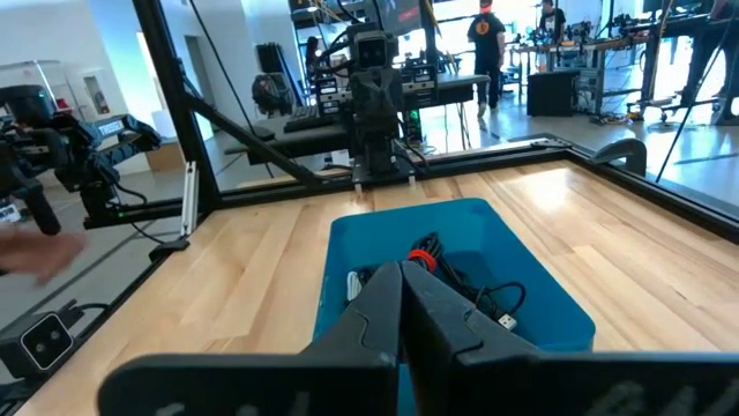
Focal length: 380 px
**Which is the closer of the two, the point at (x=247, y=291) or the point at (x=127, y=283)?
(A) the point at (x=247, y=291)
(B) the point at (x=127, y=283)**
(A) the point at (x=247, y=291)

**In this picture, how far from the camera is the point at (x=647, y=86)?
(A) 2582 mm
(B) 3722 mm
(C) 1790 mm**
(B) 3722 mm

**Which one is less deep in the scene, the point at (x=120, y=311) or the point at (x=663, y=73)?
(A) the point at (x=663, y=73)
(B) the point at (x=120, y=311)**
(B) the point at (x=120, y=311)

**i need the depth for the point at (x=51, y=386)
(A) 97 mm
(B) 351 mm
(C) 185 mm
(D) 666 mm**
(B) 351 mm

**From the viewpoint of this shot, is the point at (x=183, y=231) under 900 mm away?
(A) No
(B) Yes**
(B) Yes

